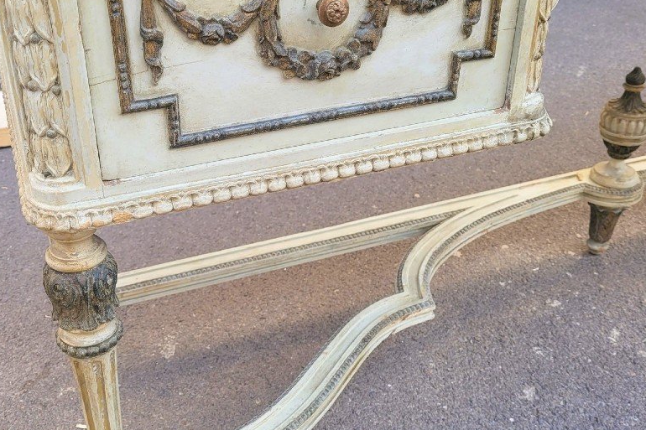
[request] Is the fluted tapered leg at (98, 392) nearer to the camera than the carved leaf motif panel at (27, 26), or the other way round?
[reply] carved leaf motif panel
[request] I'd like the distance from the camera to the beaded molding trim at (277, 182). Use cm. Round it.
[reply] 126
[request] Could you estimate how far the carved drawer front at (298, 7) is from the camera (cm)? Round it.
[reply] 119
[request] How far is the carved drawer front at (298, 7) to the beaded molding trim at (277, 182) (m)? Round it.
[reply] 0.20
